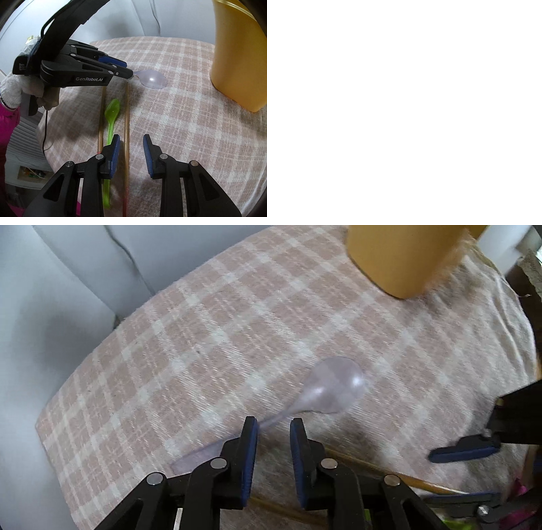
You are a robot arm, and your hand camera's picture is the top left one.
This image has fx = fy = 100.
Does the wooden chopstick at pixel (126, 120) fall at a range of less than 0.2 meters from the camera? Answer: yes
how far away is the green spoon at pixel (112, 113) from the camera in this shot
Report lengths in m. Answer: The depth is 0.149 meters.
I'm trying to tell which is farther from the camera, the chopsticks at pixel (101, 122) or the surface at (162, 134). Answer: I think the chopsticks at pixel (101, 122).
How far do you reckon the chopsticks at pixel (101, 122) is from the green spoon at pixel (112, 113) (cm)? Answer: 2.4 centimeters or so.
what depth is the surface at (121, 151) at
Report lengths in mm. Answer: That's 127 millimeters.
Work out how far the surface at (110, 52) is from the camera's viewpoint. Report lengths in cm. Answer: It's 25.0 centimeters away.
